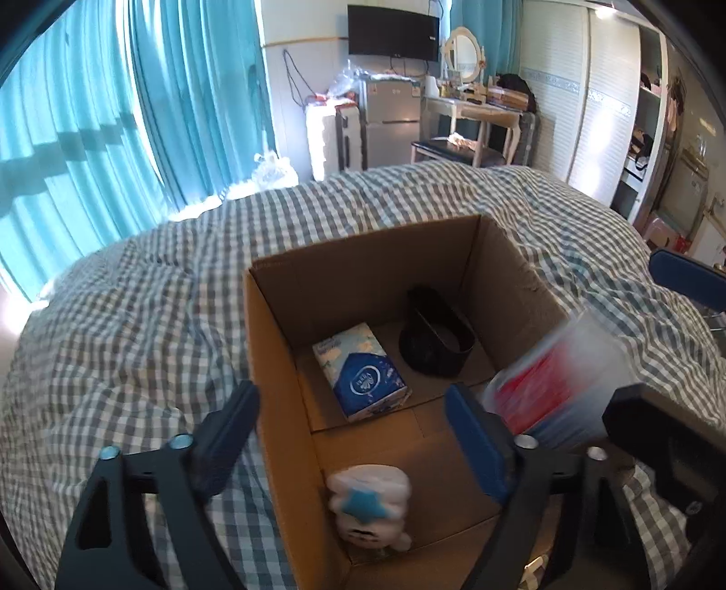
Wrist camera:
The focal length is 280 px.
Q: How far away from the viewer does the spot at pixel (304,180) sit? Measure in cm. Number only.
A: 203.0
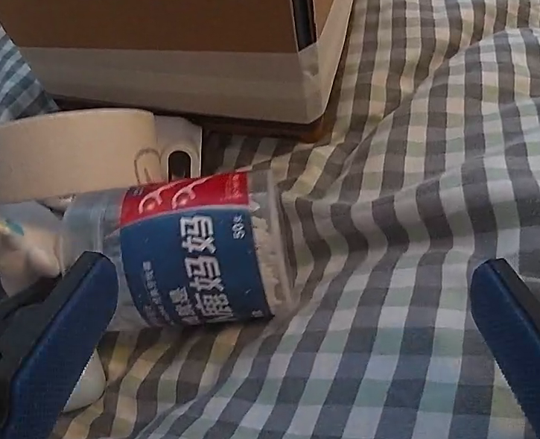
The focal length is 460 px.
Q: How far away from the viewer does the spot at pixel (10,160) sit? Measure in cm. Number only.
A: 15.7
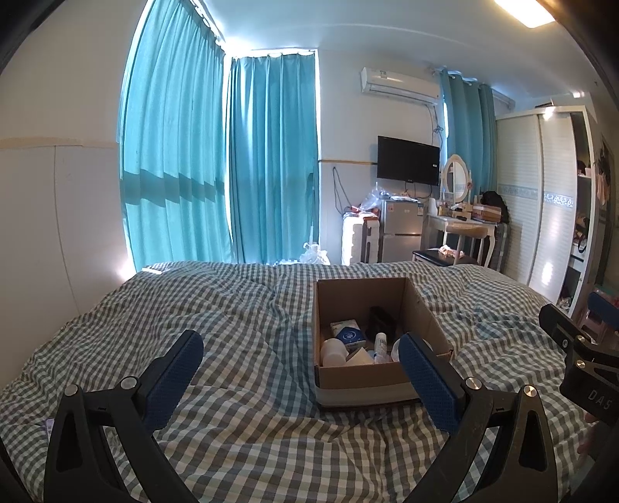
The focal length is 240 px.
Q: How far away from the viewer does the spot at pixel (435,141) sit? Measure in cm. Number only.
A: 205.4
